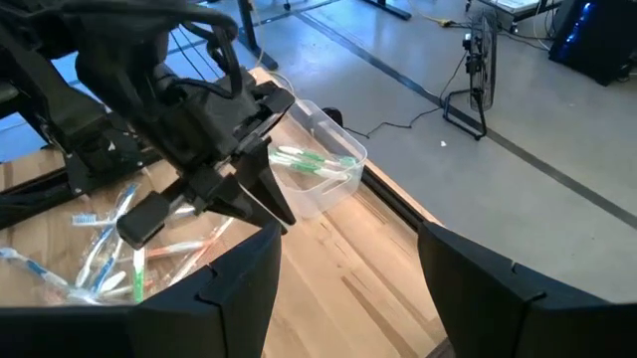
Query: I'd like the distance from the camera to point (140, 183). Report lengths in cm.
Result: roughly 58.7 cm
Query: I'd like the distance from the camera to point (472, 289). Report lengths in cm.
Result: roughly 7.4 cm
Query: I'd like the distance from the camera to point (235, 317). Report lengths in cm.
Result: roughly 6.4 cm
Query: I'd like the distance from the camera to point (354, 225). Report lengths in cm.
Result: roughly 51.5 cm
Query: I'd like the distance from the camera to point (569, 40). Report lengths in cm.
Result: roughly 227.9 cm
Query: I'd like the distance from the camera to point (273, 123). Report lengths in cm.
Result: roughly 31.4 cm
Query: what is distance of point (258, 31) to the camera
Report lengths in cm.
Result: roughly 294.0 cm
